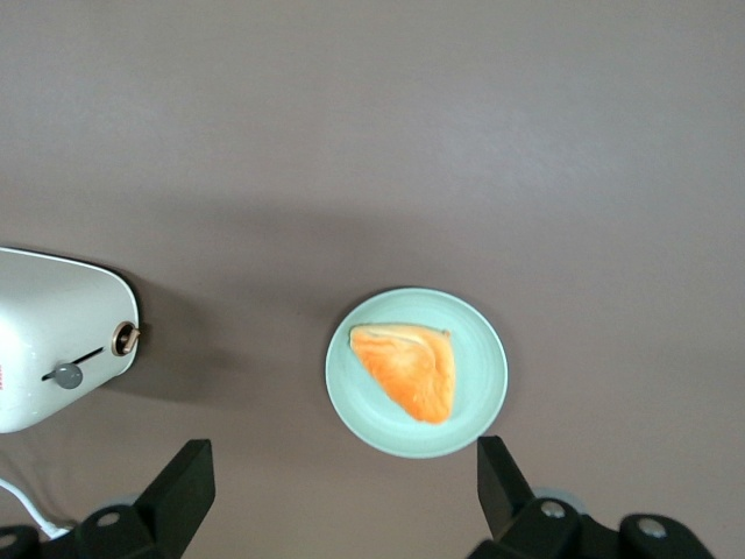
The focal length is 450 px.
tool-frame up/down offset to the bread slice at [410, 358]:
6.8 cm down
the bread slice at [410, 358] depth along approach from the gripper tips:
31.0 cm
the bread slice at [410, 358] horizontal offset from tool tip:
4.2 cm right
